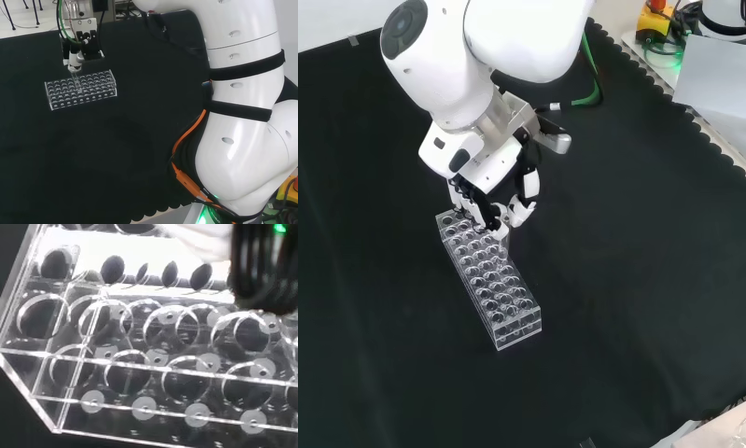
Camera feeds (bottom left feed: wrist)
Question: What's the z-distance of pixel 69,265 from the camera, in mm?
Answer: Maybe 281 millimetres.

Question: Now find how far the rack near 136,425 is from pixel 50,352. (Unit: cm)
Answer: I get 5.2 centimetres.

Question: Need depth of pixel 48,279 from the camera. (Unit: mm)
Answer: I'd estimate 261 millimetres.

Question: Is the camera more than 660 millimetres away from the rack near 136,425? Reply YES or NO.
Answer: NO.

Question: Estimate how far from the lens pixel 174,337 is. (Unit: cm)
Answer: Its depth is about 29.3 centimetres.

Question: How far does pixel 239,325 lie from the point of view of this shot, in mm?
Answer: Roughly 290 millimetres.

